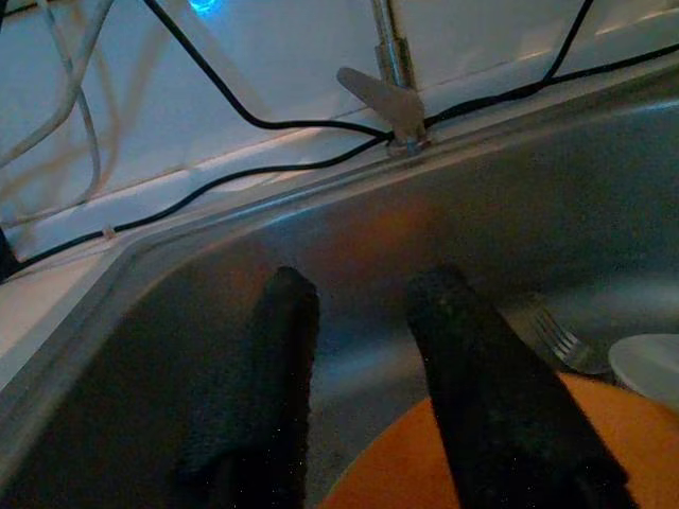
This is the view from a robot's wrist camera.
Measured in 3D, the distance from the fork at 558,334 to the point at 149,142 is 15.8 in.
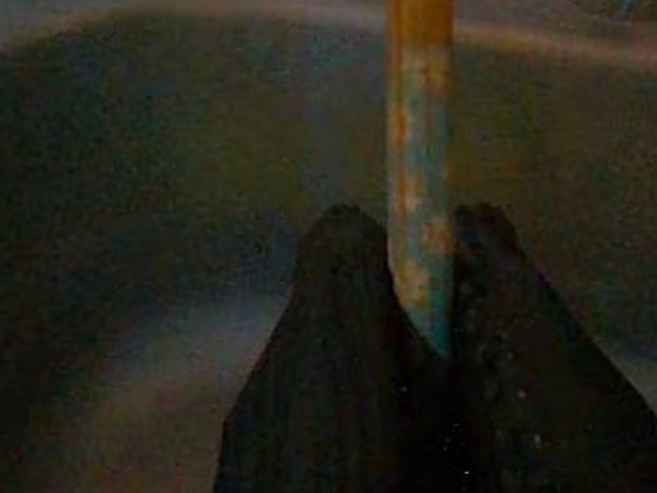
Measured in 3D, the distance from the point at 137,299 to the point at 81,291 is 1.1 in.
